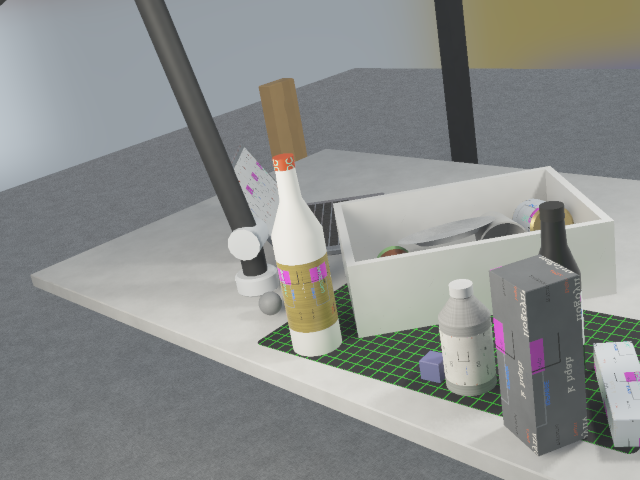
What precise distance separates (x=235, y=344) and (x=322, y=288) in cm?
20.0

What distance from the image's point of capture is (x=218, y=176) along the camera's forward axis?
1.403 meters

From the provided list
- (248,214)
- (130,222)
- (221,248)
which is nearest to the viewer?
(248,214)

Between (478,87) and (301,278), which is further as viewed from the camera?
(478,87)

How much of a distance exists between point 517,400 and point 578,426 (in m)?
0.075

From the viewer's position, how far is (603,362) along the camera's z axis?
102.2 cm

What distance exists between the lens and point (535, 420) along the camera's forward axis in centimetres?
91.4

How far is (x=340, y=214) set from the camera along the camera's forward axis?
4.715ft

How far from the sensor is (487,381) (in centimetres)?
106.4

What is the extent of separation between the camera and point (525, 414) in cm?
93.3

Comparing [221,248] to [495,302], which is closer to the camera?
[495,302]

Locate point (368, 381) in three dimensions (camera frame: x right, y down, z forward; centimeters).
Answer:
(6.7, 19.6, 114.1)

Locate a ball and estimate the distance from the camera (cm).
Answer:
(270, 303), 136.4 cm

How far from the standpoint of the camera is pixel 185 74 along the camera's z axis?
1.350 m

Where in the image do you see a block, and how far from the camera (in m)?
(432, 367), 1.102 m

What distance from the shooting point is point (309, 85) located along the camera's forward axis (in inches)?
274.37

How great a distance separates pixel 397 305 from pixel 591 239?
0.998ft

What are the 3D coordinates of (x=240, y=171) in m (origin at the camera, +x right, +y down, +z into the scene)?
(-0.163, -0.140, 1.689)

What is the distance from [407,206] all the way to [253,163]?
44.3 centimetres
